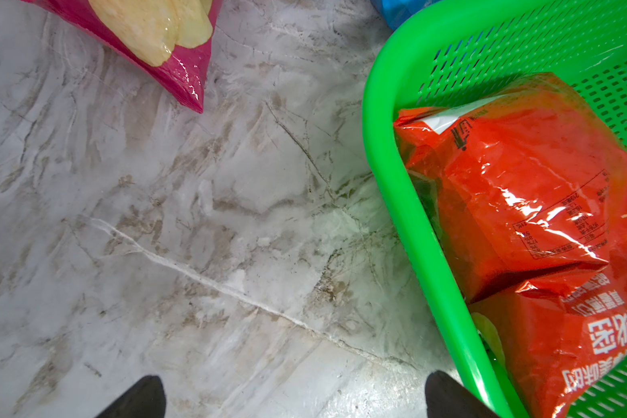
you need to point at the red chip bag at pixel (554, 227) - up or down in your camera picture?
up
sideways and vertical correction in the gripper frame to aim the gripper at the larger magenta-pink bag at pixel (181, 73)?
left 8.3 cm, then up 9.6 cm
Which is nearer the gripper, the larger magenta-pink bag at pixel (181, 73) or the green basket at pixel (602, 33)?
the larger magenta-pink bag
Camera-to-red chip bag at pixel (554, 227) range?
around 14.1 cm
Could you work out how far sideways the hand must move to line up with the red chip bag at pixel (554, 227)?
right 13.7 cm
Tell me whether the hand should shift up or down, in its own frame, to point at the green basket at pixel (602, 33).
up
